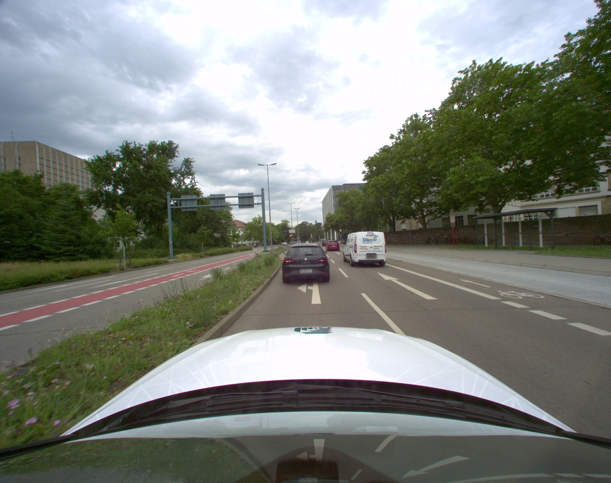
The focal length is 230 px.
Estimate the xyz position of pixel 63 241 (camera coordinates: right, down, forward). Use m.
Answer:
(-26.33, 0.18, 24.48)

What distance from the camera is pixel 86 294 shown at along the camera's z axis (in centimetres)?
907

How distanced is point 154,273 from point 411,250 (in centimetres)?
2172

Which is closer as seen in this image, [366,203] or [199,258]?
[199,258]

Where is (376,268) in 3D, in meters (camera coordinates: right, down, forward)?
(3.53, 1.48, 12.07)

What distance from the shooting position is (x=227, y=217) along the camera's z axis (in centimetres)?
5482

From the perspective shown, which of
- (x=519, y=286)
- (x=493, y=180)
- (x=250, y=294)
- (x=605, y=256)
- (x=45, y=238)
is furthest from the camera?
(x=45, y=238)

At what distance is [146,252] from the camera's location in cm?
3080

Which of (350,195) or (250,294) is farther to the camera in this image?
(350,195)

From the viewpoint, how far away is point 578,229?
1818cm

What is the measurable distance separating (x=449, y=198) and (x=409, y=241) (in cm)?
1382

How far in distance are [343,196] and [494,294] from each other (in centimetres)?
6385

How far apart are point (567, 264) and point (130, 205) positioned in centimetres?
4532

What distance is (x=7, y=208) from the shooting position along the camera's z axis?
80.6ft

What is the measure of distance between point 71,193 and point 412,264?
43.0 m

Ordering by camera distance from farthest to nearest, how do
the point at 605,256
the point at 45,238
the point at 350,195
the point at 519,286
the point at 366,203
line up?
the point at 350,195 > the point at 366,203 > the point at 45,238 > the point at 605,256 > the point at 519,286

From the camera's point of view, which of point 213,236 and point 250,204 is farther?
point 213,236

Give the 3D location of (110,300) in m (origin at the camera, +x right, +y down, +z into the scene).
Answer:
(-6.64, 1.97, 7.61)

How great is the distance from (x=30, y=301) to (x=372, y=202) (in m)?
34.6

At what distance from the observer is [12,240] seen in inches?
1040

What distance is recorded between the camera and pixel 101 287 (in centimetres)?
1104

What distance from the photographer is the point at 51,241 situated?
24.2m

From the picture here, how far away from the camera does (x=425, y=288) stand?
6927mm
